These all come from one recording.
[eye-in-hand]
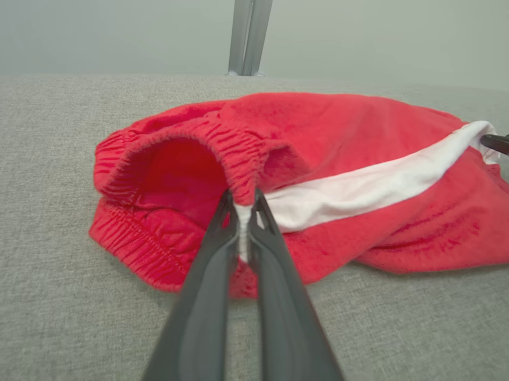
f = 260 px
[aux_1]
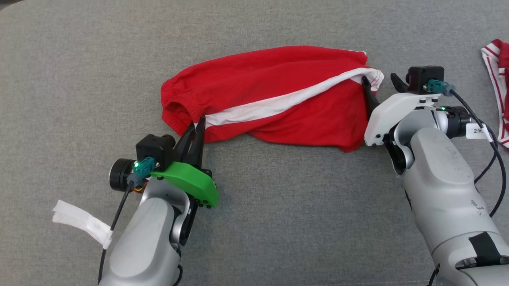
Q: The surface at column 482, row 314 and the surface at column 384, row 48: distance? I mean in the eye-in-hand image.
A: 674 millimeters
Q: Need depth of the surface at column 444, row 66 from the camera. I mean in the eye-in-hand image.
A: 725 millimeters
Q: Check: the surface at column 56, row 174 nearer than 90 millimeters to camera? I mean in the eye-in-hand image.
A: nope
